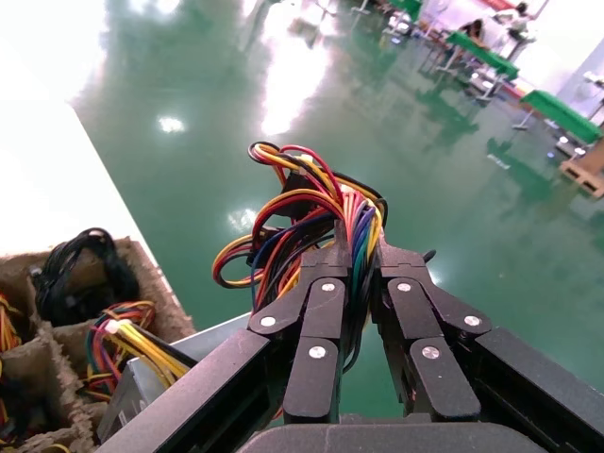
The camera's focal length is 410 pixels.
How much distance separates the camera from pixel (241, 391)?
8.9 centimeters
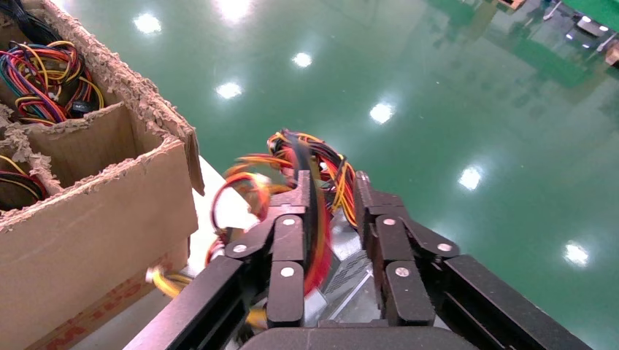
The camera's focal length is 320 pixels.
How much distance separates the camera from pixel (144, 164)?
25.6 centimeters
